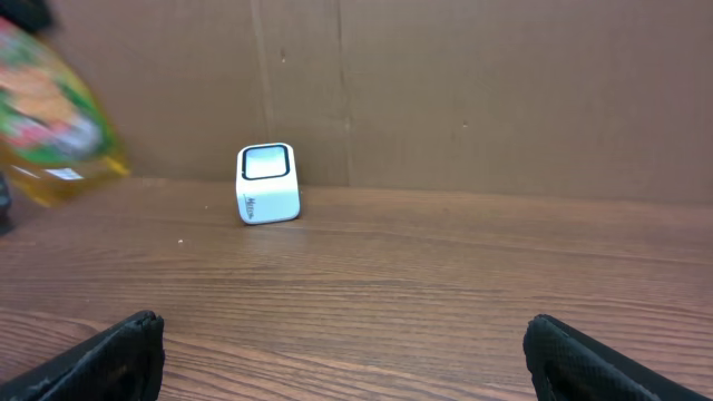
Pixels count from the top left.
How much higher or lower than the tool line is the yellow bottle, as seen by the wrist camera? I need it in centimeters.
Up 0.6 cm
Compute the distance along the gripper's forward axis from the finger tips to the yellow bottle. I need it in centimeters.
12.7 cm
Camera view: the yellow bottle left or right of the gripper?
Left
